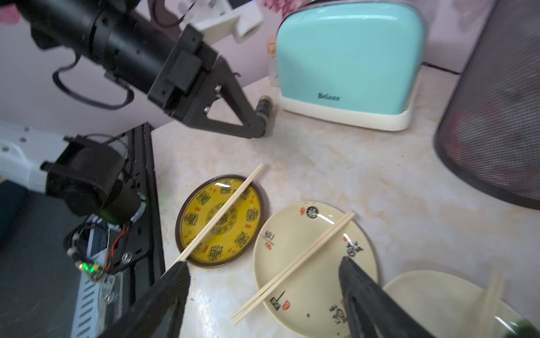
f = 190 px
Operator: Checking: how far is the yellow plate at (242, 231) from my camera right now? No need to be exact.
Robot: In camera coordinates, the yellow plate at (242, 231) has a depth of 0.30 meters.
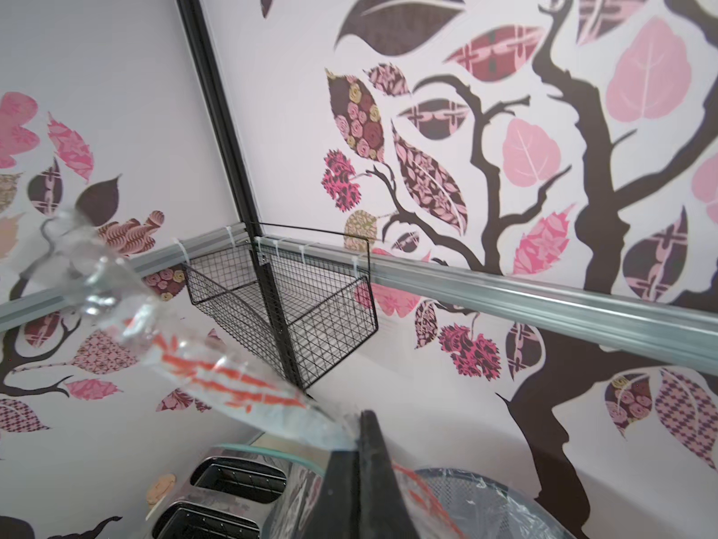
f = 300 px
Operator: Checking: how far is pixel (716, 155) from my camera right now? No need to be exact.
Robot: In camera coordinates, pixel (716, 155) has a depth of 0.20 meters.
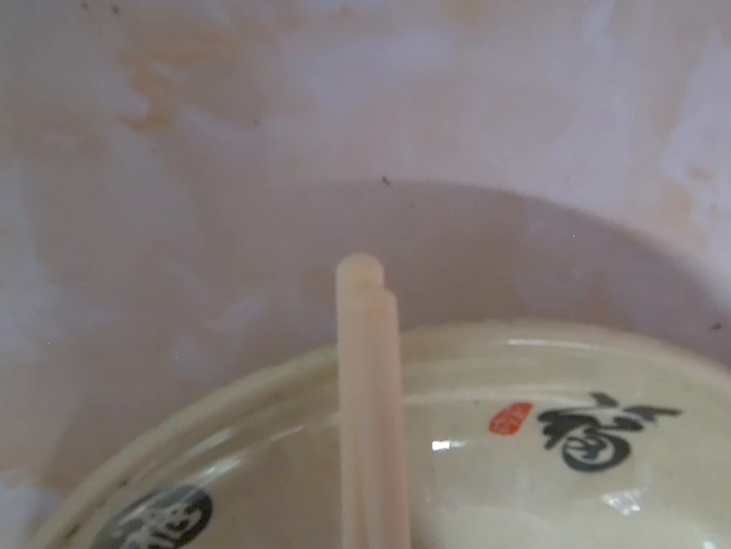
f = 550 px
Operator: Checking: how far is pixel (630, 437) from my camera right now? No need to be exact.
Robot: In camera coordinates, pixel (630, 437) has a depth of 0.08 meters.
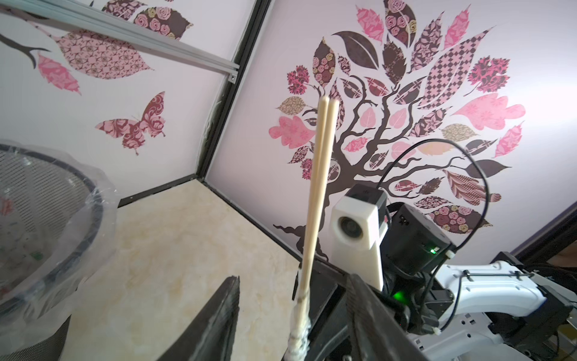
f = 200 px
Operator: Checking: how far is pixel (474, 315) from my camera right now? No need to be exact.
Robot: In camera coordinates, pixel (474, 315) has a depth of 0.37 meters.
